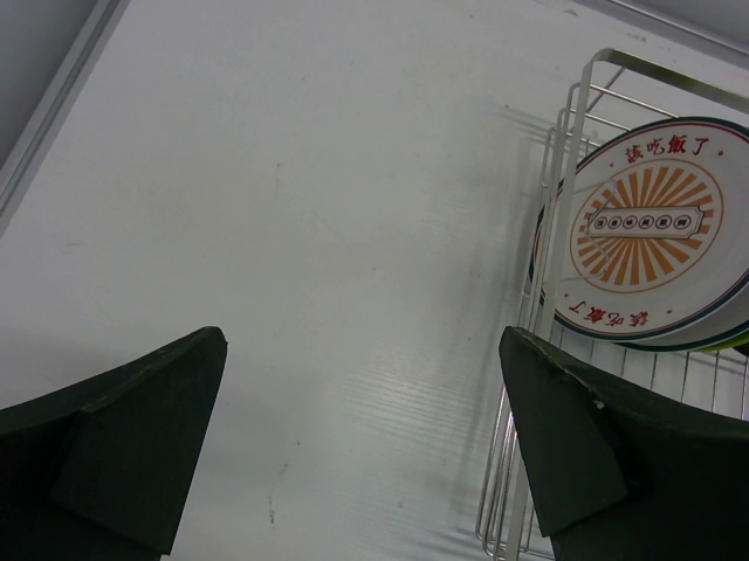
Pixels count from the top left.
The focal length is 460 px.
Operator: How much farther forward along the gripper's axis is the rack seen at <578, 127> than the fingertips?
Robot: About 22.7 centimetres, forward only.
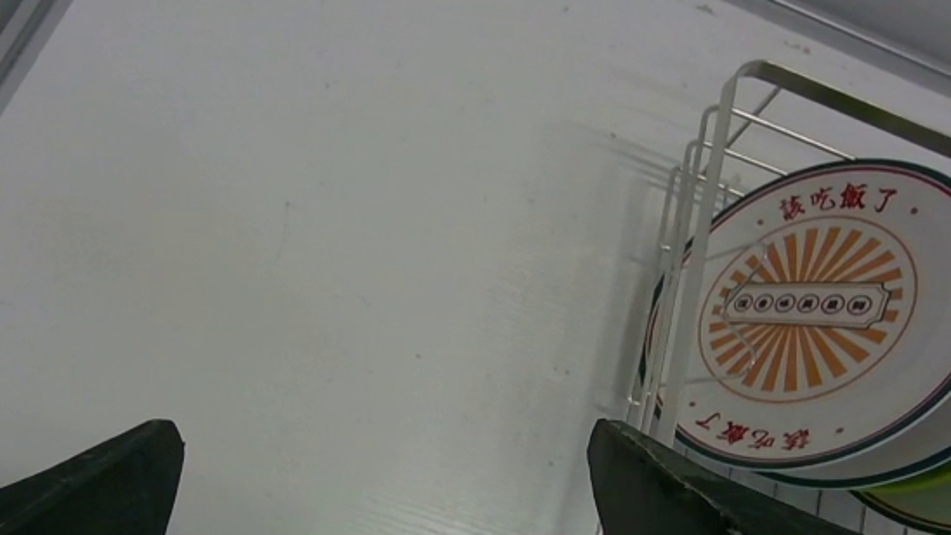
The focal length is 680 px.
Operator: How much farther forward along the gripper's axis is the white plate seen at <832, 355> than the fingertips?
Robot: About 12.7 centimetres, forward only.
